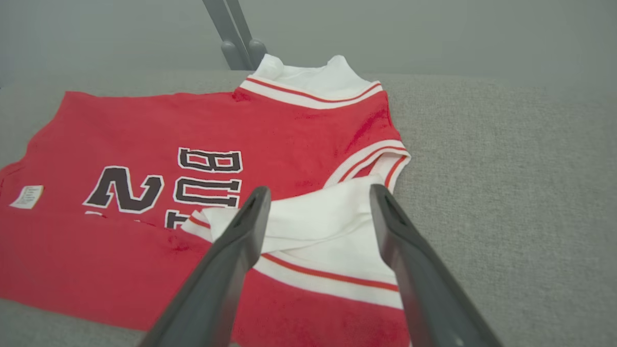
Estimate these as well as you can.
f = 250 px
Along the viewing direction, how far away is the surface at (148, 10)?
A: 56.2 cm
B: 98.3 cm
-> A: 56.2 cm
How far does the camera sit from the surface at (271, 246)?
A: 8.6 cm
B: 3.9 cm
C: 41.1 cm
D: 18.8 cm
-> D: 18.8 cm
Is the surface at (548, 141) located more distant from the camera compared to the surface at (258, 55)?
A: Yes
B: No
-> B: No
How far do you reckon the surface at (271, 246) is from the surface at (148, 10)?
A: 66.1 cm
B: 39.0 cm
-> A: 66.1 cm
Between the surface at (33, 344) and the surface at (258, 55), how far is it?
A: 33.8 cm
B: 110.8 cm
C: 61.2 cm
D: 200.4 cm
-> C: 61.2 cm
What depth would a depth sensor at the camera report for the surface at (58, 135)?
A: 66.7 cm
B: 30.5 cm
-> B: 30.5 cm
